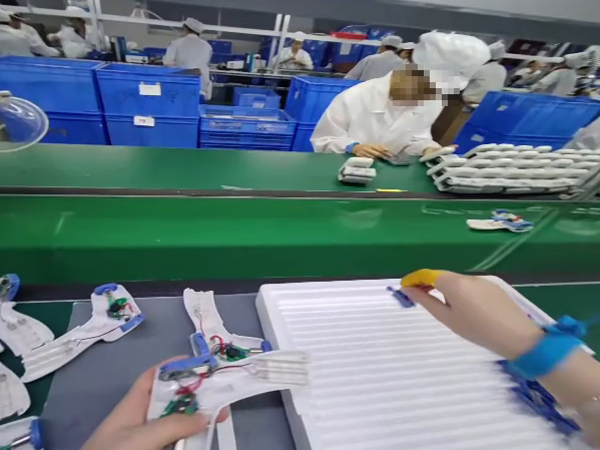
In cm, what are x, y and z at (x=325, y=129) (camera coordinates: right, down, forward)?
(9.5, -51.4, 129.6)

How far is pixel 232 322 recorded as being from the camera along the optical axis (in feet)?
1.334

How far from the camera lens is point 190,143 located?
1915mm

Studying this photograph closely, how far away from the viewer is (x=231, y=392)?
25.5 cm

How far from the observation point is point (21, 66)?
1.208 meters

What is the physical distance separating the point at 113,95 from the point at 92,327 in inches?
69.32

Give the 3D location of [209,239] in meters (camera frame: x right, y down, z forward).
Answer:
(-0.337, 0.074, 1.113)

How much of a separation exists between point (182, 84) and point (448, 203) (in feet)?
5.009

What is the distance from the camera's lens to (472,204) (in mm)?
1068

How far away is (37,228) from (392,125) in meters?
1.328

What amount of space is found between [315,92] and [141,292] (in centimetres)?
193.4

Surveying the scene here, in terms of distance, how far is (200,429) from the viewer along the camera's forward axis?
0.217 metres

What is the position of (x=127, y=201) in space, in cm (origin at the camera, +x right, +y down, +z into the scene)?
(-52.8, -9.6, 86.6)

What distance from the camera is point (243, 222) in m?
1.172

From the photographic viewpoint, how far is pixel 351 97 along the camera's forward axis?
1.188 meters

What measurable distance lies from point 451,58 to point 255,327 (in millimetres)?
1109

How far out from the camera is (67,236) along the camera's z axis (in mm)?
804
